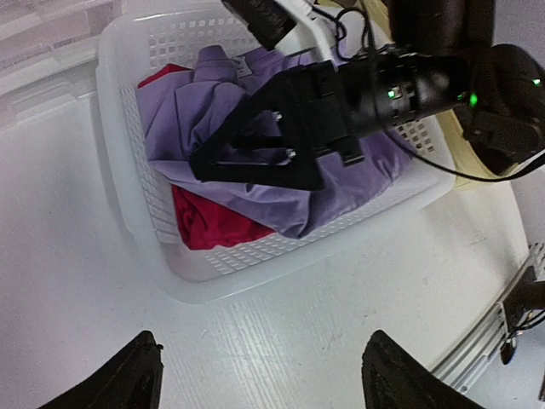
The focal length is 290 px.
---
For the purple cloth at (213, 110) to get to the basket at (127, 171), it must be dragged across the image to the left.
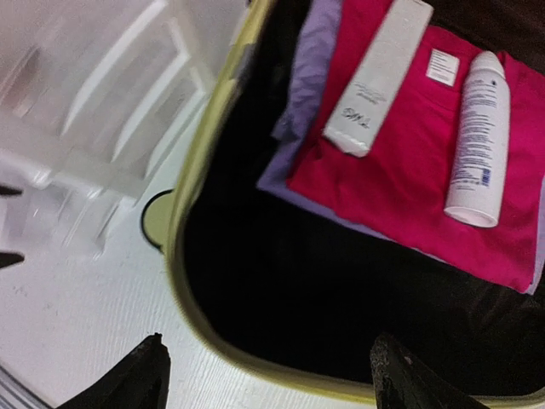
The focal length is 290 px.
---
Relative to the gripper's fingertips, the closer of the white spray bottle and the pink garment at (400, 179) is the pink garment.
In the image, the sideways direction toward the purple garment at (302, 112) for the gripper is right.
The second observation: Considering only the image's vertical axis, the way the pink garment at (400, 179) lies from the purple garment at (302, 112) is down.
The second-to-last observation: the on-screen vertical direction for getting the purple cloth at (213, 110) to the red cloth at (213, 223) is down
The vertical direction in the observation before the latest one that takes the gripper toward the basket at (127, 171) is up.
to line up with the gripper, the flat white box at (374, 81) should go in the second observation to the left.
